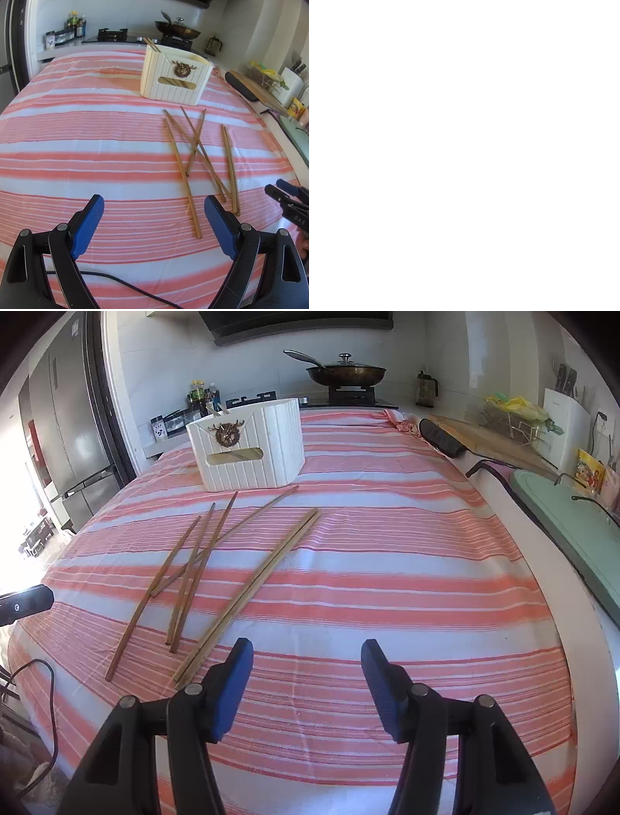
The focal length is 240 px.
<question>The surface at column 484, row 595 — depth?</question>
<answer>166 millimetres</answer>
<question>The surface at column 371, row 748 — depth?</question>
<answer>107 millimetres</answer>
<question>The surface at column 250, row 740 — depth?</question>
<answer>116 millimetres</answer>
<question>The surface at column 311, row 710 — depth?</question>
<answer>128 millimetres</answer>
<question>The surface at column 333, row 596 — depth?</question>
<answer>188 millimetres</answer>
